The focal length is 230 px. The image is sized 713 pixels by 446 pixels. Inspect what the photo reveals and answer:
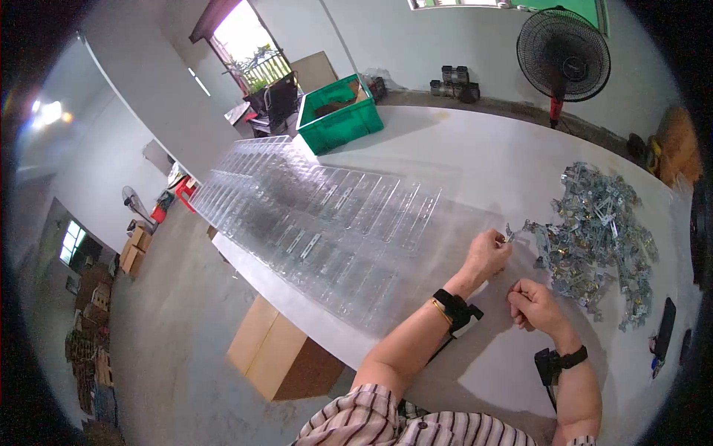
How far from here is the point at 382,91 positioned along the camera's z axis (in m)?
2.49

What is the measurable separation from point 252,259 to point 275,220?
8.11 inches

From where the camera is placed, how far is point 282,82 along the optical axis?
1.92m

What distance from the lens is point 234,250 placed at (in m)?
0.82

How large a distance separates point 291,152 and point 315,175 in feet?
0.36

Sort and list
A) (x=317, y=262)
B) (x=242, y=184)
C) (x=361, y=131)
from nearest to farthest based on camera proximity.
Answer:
(x=317, y=262) → (x=242, y=184) → (x=361, y=131)

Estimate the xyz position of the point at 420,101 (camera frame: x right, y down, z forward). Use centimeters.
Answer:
(71.1, -154.2, 234.8)

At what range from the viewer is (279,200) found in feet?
2.18

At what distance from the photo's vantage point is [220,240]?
0.88 m

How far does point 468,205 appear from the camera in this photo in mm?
515

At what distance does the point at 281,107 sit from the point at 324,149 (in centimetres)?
198.3

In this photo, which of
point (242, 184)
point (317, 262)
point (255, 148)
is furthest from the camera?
point (255, 148)

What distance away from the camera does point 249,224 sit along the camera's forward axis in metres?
0.61

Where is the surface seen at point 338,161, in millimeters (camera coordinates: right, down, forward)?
(-77, -249, 785)

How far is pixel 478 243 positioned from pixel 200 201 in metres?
0.88

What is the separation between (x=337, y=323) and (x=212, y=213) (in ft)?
1.66

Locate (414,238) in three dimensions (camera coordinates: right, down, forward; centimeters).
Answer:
(11.5, 1.5, 47.7)

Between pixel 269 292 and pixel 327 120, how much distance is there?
24.05 inches

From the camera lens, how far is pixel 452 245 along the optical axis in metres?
0.49

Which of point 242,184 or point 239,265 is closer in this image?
point 242,184

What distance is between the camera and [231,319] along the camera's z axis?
1.28 metres

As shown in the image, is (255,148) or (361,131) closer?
(255,148)
